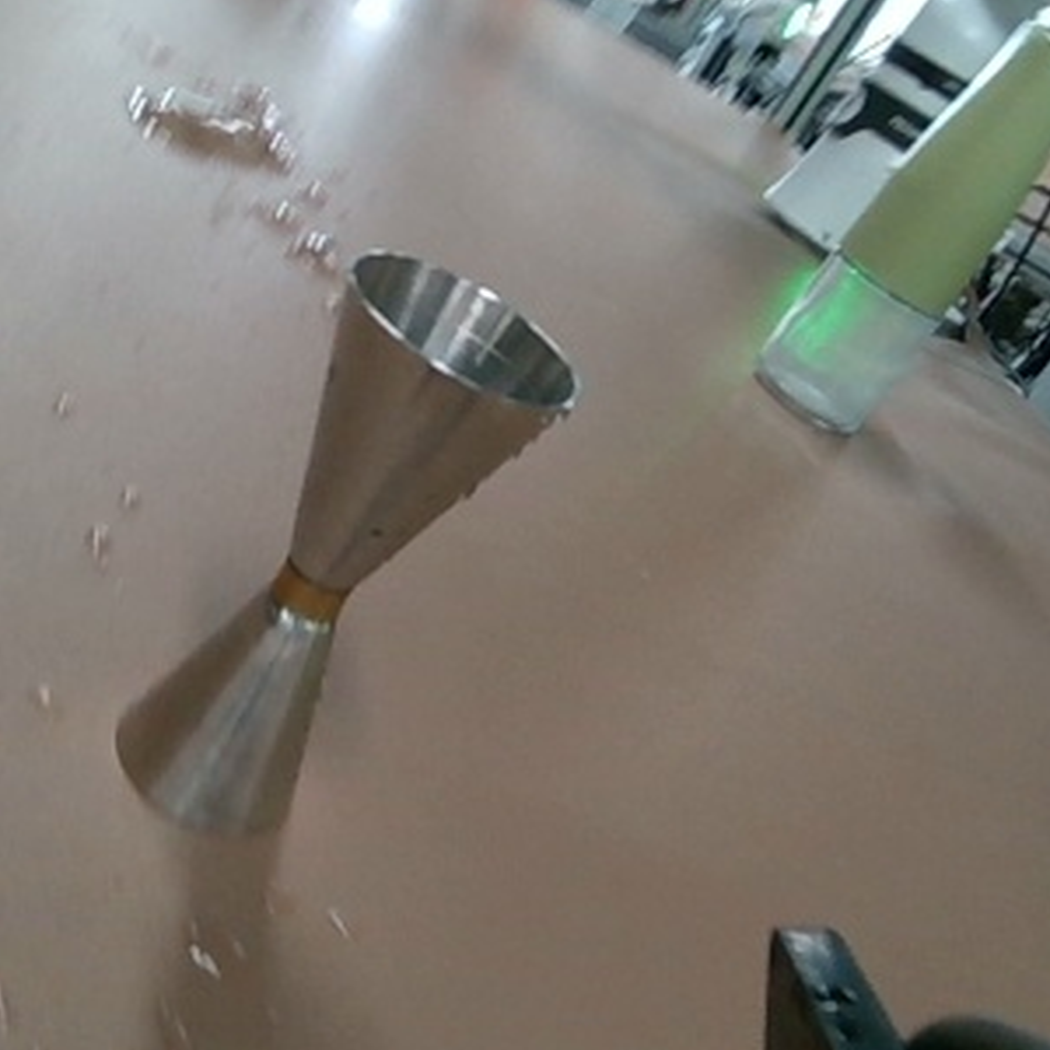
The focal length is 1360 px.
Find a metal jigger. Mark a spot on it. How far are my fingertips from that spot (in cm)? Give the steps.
Where the fingertips would meet: pixel (369, 993), depth ≈ 16.4 cm
Metal jigger: pixel (449, 379), depth ≈ 23.3 cm
Ahead = object depth - fingertip depth = 23.3 - 16.4 = 6.9 cm
Right of the fingertips ≈ 0.9 cm
Down from the fingertips ≈ -7.9 cm
Straight-line distance = sqrt(ahead^2 + right^2 + down^2) = sqrt(6.9^2 + 0.9^2 + (-7.9)^2) = 10.5 cm
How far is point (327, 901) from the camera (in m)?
0.284
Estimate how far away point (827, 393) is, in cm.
76.7
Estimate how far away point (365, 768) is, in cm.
32.6
